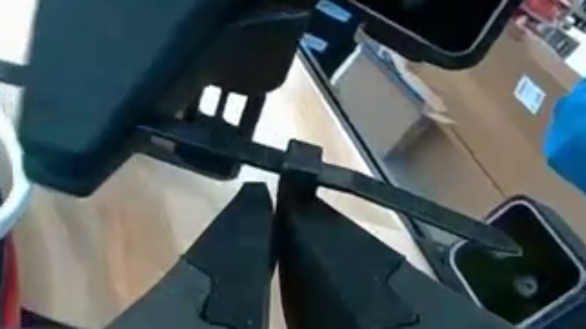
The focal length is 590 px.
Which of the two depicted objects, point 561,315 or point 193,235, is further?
point 561,315

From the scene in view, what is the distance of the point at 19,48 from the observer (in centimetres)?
21.2

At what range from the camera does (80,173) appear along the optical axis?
0.090 m

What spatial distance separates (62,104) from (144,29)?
18 mm

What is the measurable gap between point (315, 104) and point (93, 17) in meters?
0.273

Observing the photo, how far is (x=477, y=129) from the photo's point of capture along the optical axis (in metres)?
3.655

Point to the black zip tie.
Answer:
(392, 193)

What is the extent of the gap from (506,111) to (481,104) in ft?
0.487

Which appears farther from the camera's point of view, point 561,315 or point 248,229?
point 561,315

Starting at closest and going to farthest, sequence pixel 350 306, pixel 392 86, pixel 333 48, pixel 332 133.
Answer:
pixel 350 306
pixel 332 133
pixel 333 48
pixel 392 86

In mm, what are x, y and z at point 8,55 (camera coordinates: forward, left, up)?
(204, 106, 40)

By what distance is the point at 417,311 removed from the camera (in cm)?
6.5

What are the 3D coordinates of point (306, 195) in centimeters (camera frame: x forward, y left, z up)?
(10.0, -0.2, -0.5)

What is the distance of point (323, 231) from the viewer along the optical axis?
8.5 centimetres

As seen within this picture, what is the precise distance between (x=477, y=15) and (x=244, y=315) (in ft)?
0.361

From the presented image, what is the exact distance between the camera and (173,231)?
0.196m

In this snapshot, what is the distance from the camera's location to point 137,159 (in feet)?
0.692

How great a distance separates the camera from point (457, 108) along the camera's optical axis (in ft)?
12.326
